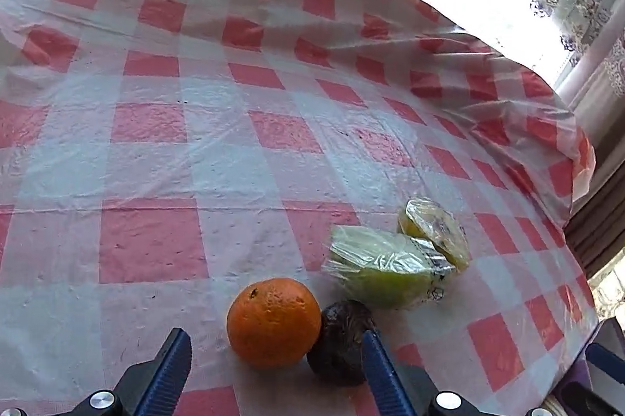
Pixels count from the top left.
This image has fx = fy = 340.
Where the dark round fruit at (335, 355) is the reference, is the red-and-white checked plastic cloth at (96, 127) right or left of it in the photo? left
which way does the red-and-white checked plastic cloth at (96, 127) need to move to get to the orange at (274, 321)? left or right? right
Taking the red-and-white checked plastic cloth at (96, 127) as the starting point, is the dark round fruit at (335, 355) up or down in the frame? down
To get the red-and-white checked plastic cloth at (96, 127) over to the orange at (274, 321), would it have to move closer to the camera or farther from the camera? closer
Does the orange at (274, 321) measure less than 7.3 centimetres in width? Yes or no? yes
